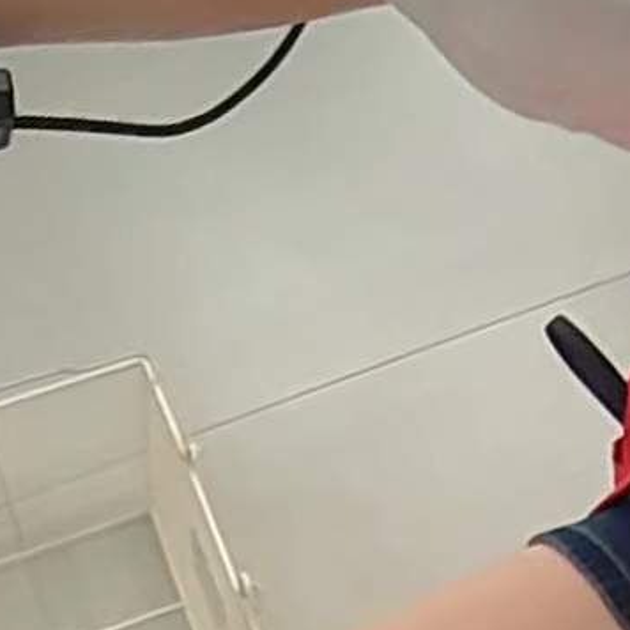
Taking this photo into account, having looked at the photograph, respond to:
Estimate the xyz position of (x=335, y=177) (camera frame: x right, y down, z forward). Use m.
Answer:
(0.018, -0.124, 1.104)

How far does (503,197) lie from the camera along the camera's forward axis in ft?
3.796

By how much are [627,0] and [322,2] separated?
0.430ft

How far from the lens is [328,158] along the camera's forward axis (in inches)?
42.91

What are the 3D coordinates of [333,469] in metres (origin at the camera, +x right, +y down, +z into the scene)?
(0.016, 0.137, 1.052)

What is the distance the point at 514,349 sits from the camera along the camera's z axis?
1116 millimetres

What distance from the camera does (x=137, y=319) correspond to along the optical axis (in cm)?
113.2

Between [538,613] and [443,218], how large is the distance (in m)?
0.790

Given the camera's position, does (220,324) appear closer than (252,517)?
No

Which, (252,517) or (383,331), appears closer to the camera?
(252,517)

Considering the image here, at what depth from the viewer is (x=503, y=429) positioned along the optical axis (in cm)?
107.7

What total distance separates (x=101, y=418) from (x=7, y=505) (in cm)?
10.9

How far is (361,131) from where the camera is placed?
1.086 m

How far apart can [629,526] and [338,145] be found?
689 millimetres

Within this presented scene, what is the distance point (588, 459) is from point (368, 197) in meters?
0.311

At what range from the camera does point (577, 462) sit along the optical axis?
42.22 inches

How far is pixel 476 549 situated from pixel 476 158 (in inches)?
14.22

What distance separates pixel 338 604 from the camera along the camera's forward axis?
1.006m

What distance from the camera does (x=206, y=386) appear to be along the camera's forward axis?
3.849ft

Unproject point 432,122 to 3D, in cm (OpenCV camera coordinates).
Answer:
(10.6, -17.3, 110.3)
